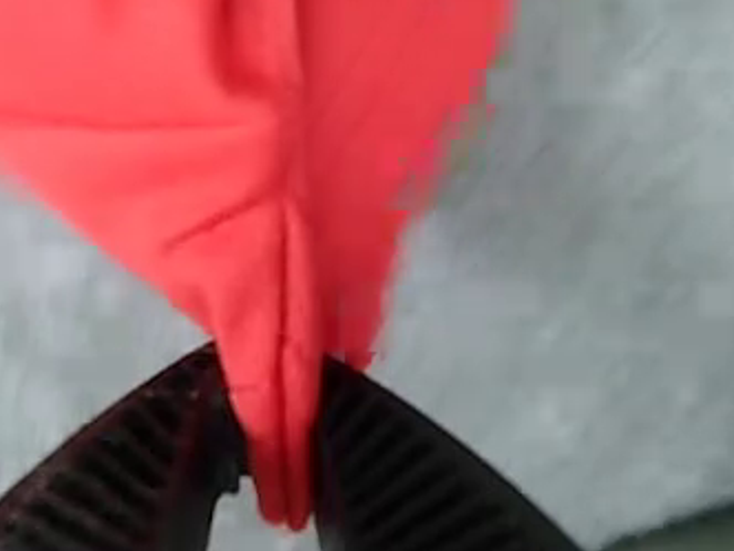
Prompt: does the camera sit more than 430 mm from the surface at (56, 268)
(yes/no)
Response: no

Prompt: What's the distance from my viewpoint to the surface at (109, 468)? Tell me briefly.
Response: Roughly 106 mm.

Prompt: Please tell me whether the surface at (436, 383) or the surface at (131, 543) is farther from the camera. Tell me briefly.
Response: Farther: the surface at (436, 383)

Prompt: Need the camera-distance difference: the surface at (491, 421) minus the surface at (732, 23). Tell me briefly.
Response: Depth difference is 44 mm.

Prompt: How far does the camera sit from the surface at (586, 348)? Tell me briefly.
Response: Roughly 188 mm.

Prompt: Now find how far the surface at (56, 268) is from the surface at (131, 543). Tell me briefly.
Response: Best guess: 101 mm.

